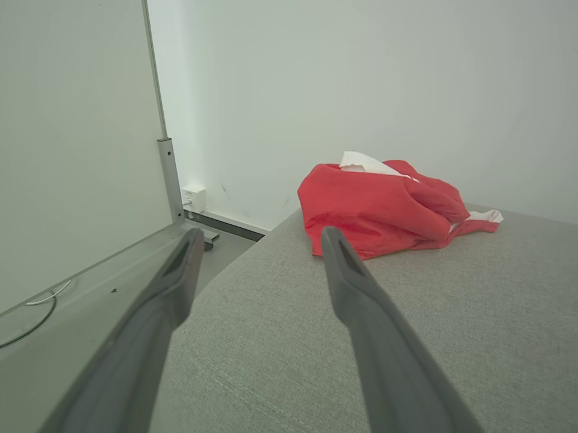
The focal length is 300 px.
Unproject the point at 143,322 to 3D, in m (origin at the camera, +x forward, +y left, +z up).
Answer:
(0.066, 0.034, -0.025)

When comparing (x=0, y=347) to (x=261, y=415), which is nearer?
(x=261, y=415)

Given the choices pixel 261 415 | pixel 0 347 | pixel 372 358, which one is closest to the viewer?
pixel 372 358

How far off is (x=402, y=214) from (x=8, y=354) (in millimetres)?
894

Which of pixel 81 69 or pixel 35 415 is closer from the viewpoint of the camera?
pixel 35 415

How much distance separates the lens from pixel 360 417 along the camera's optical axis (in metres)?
0.223

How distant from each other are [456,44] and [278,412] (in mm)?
682

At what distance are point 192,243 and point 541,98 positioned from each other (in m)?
0.706

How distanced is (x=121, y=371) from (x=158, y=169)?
2.921 feet

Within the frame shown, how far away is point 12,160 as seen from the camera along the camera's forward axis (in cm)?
53.3

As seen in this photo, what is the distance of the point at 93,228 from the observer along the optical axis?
723mm

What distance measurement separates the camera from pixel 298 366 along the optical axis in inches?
10.19

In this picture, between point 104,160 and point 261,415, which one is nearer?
point 261,415

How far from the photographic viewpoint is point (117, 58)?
0.659 m

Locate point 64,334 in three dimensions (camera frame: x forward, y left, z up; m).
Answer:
(0.662, 0.555, -0.295)

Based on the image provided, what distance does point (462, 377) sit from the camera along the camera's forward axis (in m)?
0.245

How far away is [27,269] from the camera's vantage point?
0.611 metres

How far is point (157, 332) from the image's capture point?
68 millimetres

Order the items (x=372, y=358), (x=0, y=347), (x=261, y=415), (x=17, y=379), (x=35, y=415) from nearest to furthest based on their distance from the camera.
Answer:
(x=372, y=358)
(x=261, y=415)
(x=35, y=415)
(x=17, y=379)
(x=0, y=347)

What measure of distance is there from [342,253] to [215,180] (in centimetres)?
93.7

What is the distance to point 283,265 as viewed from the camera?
14.57 inches

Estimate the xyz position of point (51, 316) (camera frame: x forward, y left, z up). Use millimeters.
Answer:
(715, 637, -272)

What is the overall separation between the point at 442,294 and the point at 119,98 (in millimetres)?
792
